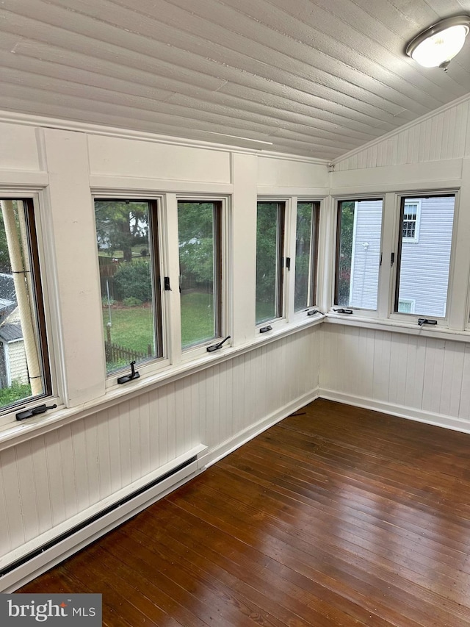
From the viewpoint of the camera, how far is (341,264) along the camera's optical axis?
165 inches

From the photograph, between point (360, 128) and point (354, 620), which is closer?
point (354, 620)

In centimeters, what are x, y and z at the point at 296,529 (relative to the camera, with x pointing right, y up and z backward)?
(36, -126, -253)

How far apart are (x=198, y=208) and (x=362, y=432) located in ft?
7.58

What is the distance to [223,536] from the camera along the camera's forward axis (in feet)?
8.07

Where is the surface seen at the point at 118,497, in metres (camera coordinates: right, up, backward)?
(-0.67, -1.06, -2.50)

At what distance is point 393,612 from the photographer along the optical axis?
1979 millimetres

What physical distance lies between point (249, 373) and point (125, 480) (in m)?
1.28

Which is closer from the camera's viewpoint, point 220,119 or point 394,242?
point 220,119

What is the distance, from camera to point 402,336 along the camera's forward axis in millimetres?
3889

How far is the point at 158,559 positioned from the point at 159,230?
5.99 ft

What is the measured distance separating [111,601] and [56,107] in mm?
2247

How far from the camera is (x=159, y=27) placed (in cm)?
157

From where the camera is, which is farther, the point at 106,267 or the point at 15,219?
the point at 106,267

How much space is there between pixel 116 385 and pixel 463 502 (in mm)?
2280

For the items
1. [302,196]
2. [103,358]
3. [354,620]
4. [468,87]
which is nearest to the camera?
[354,620]

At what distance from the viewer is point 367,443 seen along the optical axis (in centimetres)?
351

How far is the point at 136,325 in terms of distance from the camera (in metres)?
2.64

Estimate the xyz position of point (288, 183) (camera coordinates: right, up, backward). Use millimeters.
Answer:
(441, 1063, -3551)

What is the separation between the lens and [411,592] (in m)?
2.09

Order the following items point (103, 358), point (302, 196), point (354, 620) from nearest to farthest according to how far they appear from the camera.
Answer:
point (354, 620) < point (103, 358) < point (302, 196)

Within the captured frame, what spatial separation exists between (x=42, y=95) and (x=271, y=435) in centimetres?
288

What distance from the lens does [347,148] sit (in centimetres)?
379
